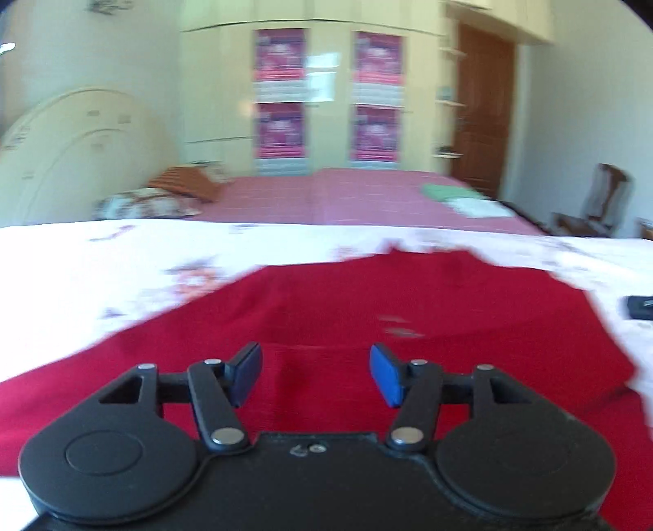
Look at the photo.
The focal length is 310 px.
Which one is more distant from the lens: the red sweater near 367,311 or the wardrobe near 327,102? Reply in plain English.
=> Of the pair the red sweater near 367,311 and the wardrobe near 327,102, the one farther out is the wardrobe.
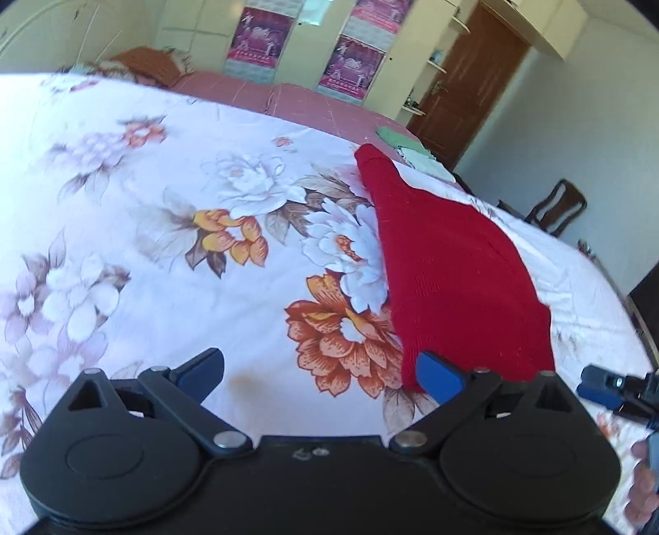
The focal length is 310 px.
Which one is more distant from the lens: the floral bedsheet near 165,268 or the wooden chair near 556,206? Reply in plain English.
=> Of the pair the floral bedsheet near 165,268 and the wooden chair near 556,206, the one farther out is the wooden chair.
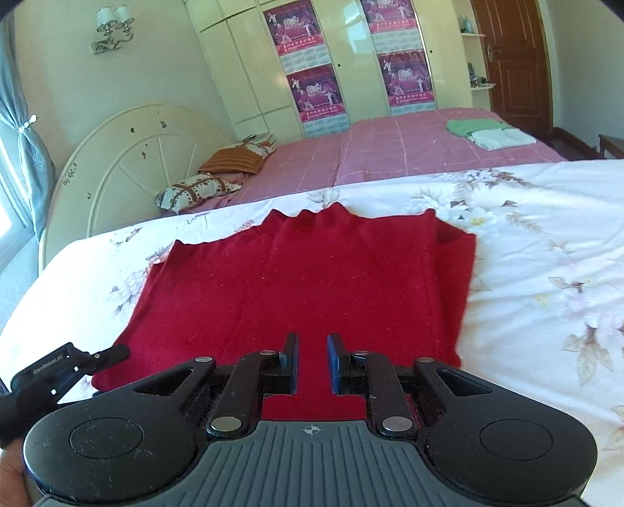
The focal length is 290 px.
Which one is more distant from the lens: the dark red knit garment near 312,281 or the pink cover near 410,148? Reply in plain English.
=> Of the pair the dark red knit garment near 312,281 and the pink cover near 410,148, the one farther out is the pink cover.
